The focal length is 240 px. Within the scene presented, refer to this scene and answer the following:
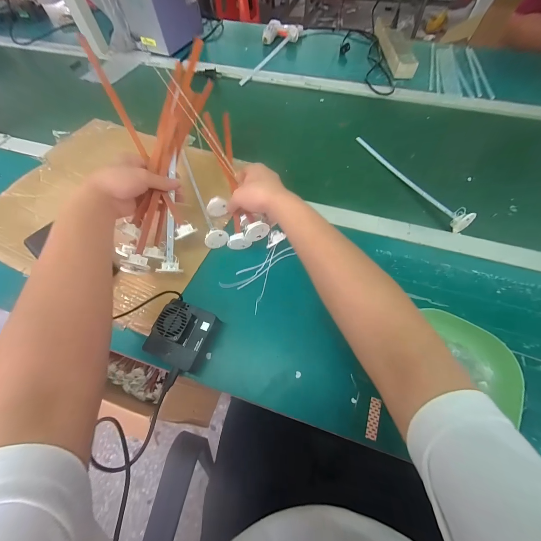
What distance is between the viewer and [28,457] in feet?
0.538

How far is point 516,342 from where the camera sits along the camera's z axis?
32.4 centimetres

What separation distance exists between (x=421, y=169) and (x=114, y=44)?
98.2 centimetres

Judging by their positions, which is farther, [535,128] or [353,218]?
[535,128]

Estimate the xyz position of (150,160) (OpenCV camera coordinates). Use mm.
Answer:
(-177, -161, 356)

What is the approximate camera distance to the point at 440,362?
205 mm

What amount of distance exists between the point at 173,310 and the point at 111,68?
0.911 m

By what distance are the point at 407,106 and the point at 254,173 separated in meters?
0.509

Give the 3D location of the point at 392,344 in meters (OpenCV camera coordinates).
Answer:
(0.111, 0.067, 0.222)

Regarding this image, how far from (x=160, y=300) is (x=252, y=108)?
54.1 centimetres

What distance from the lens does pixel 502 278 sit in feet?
1.204

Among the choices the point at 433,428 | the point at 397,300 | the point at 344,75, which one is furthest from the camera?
the point at 344,75

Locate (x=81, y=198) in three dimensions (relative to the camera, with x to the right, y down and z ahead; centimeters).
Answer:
(-20.7, -7.9, 26.5)

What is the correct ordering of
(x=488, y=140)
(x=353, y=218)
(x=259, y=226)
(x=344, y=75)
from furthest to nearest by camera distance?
(x=344, y=75), (x=488, y=140), (x=353, y=218), (x=259, y=226)

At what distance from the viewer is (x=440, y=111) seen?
57.7cm

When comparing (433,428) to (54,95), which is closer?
(433,428)

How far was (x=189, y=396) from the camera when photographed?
2.529 feet

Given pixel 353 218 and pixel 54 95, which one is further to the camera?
pixel 54 95

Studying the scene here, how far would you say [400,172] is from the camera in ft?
1.587

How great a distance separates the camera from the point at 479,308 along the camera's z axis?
351 millimetres

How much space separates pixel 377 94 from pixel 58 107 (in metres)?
1.571

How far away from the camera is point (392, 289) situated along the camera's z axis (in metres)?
0.242

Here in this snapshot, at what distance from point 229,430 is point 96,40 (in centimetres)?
115.2
